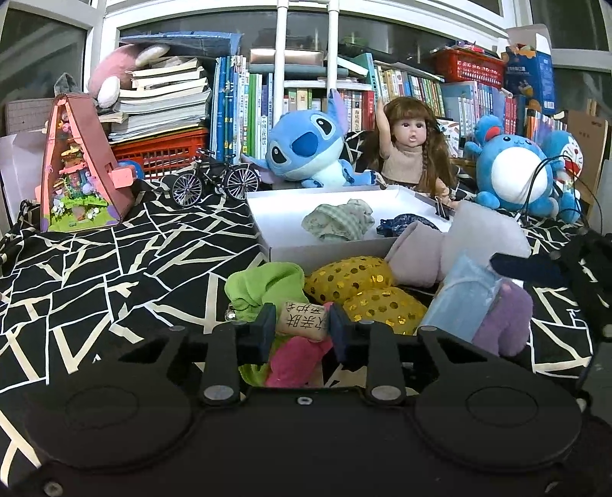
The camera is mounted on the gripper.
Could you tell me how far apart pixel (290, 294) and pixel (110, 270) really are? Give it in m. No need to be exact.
0.24 m.

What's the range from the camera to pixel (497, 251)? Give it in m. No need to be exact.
0.18 m.

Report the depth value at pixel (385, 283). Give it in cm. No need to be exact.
23 cm.

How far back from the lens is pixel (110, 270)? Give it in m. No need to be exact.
0.28 m.

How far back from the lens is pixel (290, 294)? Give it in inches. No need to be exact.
7 in.

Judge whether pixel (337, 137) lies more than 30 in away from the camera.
No.

